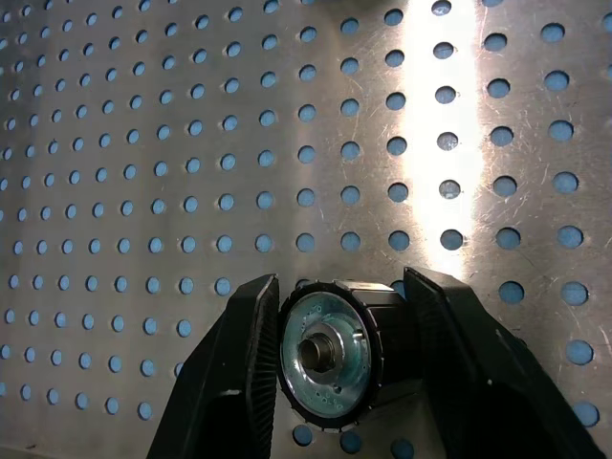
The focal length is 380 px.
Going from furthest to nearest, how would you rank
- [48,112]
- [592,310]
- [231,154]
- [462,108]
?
1. [48,112]
2. [231,154]
3. [462,108]
4. [592,310]

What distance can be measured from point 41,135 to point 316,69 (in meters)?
0.151

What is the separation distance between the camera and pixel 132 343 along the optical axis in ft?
0.522

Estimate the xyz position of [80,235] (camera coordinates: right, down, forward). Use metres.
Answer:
(-0.106, 0.001, 0.177)

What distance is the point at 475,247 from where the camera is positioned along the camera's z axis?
0.117 meters

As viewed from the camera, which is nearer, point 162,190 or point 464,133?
point 464,133

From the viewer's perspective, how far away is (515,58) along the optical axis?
4.79 inches

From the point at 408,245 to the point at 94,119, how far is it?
0.163 metres

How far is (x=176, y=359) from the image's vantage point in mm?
151

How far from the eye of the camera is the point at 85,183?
180 millimetres

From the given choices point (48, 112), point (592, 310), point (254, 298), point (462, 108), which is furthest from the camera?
point (48, 112)

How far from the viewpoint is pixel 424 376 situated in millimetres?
93

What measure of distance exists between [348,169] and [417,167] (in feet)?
0.078

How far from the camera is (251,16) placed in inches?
6.28

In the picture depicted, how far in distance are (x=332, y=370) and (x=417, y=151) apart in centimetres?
7.8

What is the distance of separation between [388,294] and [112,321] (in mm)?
123

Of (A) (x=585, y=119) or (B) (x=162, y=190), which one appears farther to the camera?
(B) (x=162, y=190)

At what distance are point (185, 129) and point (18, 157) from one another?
106 millimetres

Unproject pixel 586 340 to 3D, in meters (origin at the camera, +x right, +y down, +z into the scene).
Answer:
(0.078, 0.030, 0.104)

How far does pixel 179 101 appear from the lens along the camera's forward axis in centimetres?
16.8

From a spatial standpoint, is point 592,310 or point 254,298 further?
point 592,310

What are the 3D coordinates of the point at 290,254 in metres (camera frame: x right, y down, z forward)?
(-0.006, 0.008, 0.139)

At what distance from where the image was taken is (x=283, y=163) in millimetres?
145
